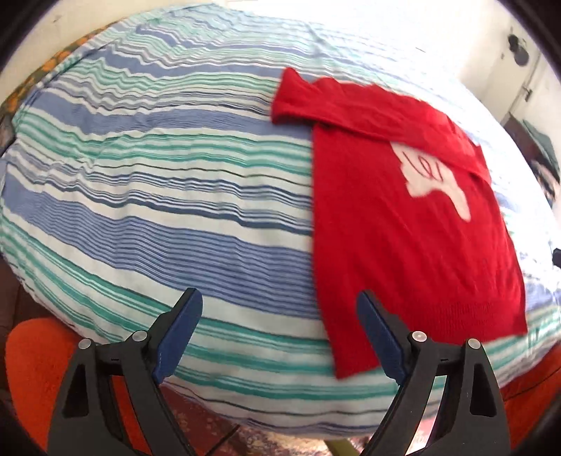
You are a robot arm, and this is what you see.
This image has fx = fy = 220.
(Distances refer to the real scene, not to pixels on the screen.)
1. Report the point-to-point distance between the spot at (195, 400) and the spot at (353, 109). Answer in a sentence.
The 3D distance between the spot at (195, 400) and the spot at (353, 109) comes to 39.9 centimetres.
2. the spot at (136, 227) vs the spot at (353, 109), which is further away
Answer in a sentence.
In this photo, of the spot at (136, 227) and the spot at (353, 109), the more distant one is the spot at (353, 109).
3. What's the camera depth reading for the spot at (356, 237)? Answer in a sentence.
The depth at the spot at (356, 237) is 17.6 centimetres.
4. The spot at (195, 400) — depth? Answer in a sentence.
The camera sees the spot at (195, 400) at a depth of 10.9 centimetres.
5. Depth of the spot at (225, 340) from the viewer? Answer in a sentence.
In camera coordinates, the spot at (225, 340) has a depth of 12.9 centimetres.
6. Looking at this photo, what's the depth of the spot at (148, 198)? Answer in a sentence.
The estimated depth of the spot at (148, 198) from the camera is 18.6 centimetres.
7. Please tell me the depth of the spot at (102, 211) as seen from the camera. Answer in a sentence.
The camera is separated from the spot at (102, 211) by 17.5 centimetres.
